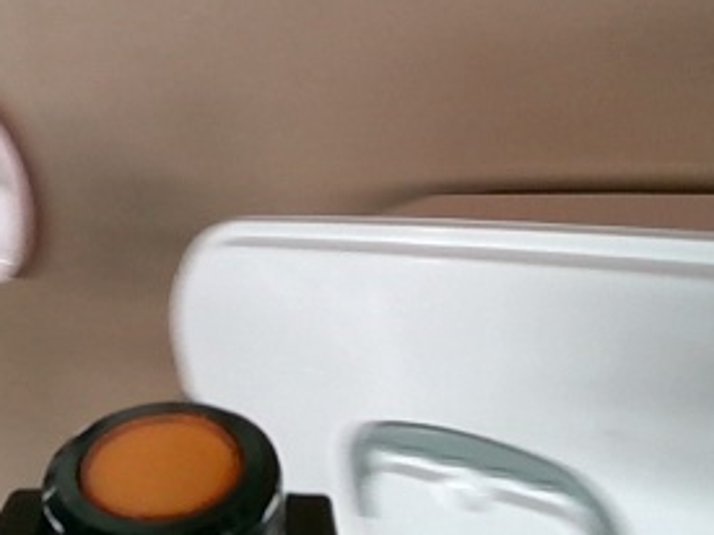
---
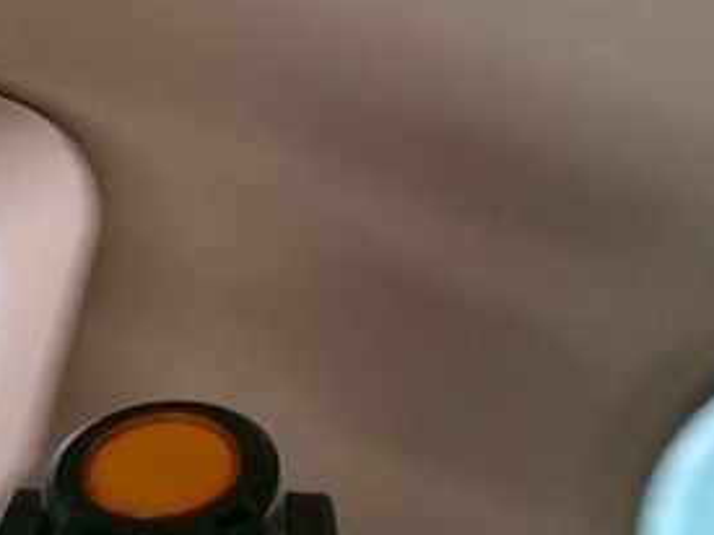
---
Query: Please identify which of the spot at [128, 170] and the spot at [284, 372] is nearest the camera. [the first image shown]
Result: spot at [284, 372]
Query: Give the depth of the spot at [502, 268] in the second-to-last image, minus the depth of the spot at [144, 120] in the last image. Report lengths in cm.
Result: -8.6
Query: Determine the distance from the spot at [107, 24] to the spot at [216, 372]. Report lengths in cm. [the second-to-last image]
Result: 34.0
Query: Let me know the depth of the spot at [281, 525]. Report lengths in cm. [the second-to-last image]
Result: 14.6
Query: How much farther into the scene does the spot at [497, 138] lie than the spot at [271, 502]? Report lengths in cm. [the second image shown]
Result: 24.9
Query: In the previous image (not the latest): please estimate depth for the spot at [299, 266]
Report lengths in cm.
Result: 39.8
